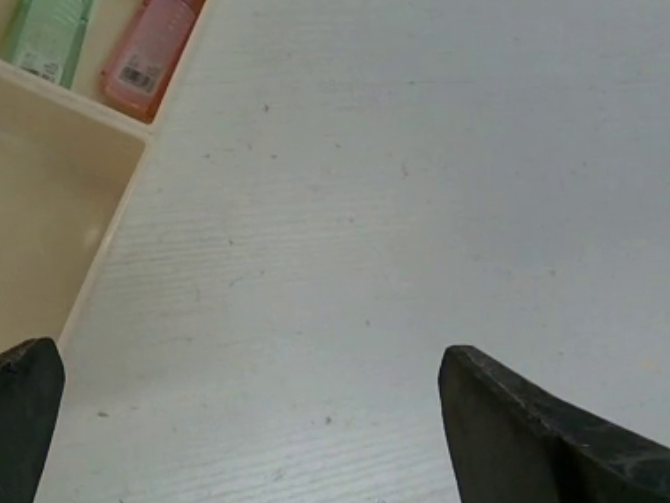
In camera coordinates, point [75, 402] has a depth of 10.3 inches.
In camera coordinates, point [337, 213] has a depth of 12.2 inches.
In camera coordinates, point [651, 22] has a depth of 15.1 inches.
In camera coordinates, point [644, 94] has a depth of 14.8 inches.
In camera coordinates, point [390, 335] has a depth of 12.3 inches.
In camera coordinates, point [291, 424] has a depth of 11.5 inches.
